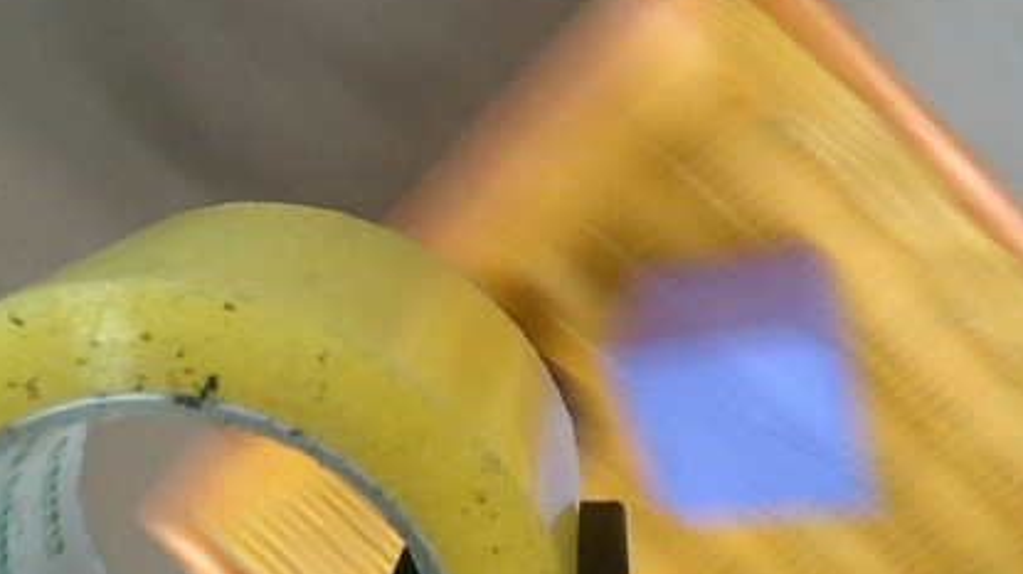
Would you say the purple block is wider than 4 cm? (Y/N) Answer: Y
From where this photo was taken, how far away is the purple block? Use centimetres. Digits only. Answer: 27.2
